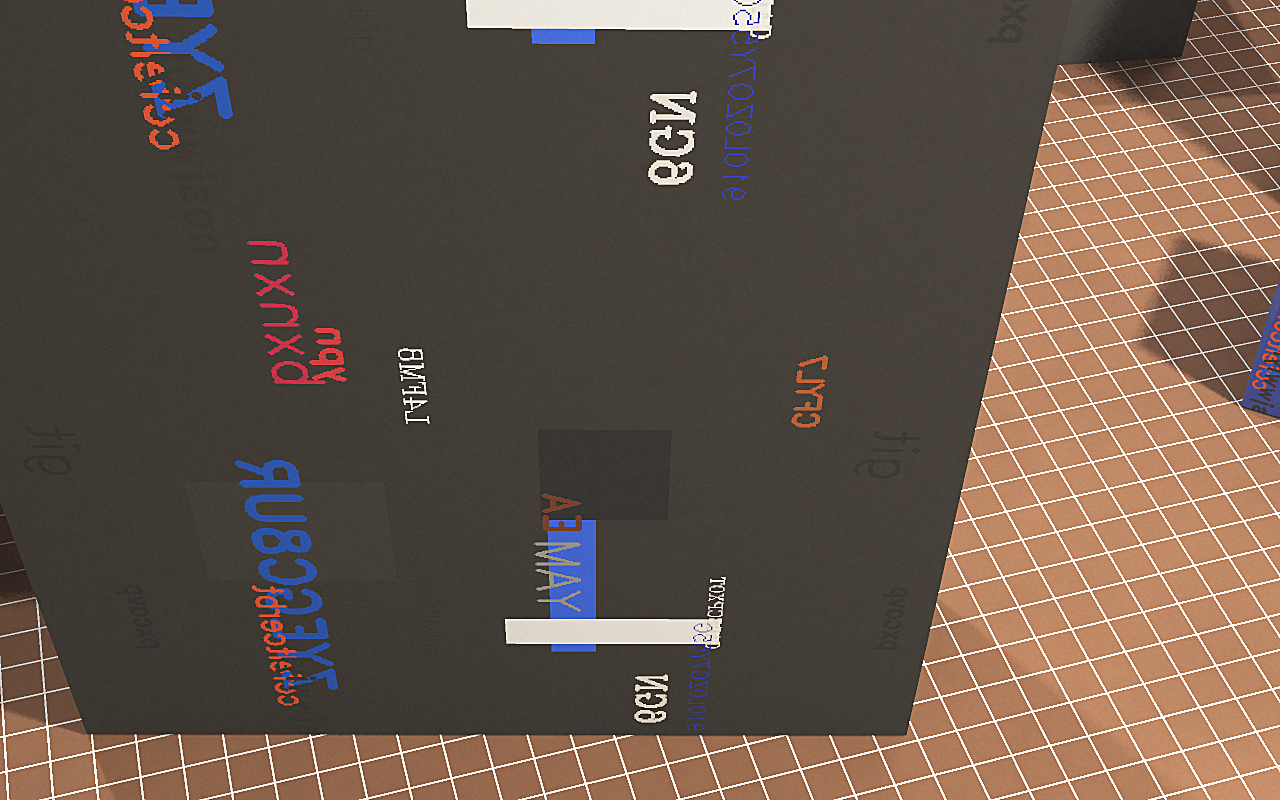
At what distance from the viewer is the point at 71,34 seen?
30.7 cm

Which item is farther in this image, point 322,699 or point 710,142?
point 322,699

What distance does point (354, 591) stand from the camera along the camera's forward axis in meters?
0.421

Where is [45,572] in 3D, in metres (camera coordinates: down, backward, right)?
(0.039, -0.415, -0.136)

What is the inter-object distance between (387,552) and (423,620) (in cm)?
2.7

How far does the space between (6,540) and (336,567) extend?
0.142 m

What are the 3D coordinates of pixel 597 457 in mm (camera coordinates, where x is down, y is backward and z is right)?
(12, -388, -9)

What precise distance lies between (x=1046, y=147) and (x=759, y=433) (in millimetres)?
293

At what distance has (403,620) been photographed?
16.91 inches

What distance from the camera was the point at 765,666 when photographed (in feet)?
1.459

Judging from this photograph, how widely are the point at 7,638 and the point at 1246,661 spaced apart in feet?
1.087

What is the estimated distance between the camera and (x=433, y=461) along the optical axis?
388 mm

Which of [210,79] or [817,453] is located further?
[817,453]

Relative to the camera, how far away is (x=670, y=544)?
40.9 cm

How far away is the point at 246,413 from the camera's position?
14.83 inches

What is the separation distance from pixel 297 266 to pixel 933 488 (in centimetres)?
14.6

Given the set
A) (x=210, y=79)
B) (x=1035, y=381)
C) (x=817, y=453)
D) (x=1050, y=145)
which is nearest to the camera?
(x=210, y=79)

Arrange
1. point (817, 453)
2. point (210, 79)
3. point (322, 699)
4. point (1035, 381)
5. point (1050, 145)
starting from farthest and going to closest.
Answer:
point (1050, 145), point (1035, 381), point (322, 699), point (817, 453), point (210, 79)

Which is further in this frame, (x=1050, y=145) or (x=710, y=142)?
(x=1050, y=145)

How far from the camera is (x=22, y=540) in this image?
0.406m

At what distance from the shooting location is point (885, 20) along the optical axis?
0.307 m

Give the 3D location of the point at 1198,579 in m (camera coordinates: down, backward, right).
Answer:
(0.050, -0.505, 0.155)

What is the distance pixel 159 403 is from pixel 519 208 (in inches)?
3.65
